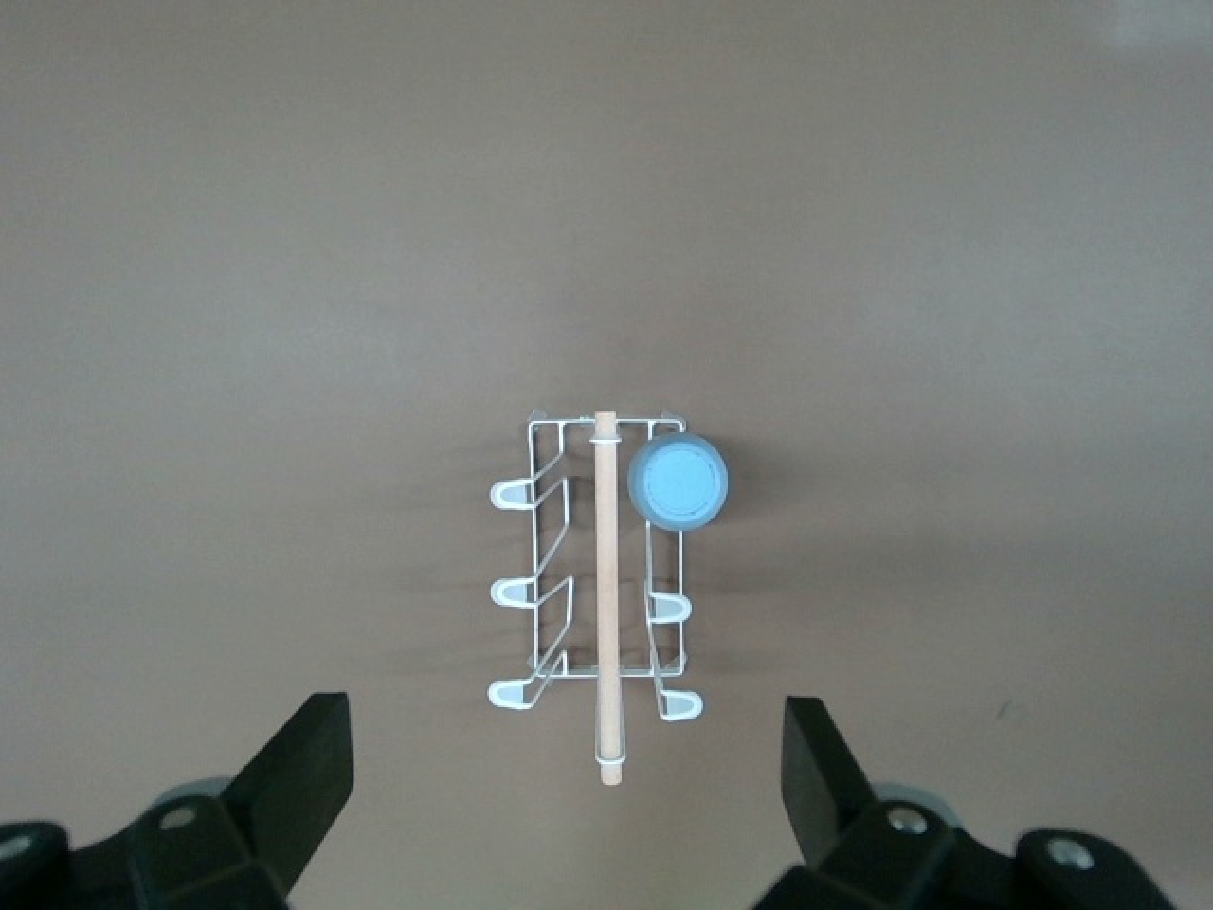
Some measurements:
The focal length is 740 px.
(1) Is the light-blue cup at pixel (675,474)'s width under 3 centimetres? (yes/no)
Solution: no
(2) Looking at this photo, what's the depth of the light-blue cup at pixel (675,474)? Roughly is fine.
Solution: 0.48 metres
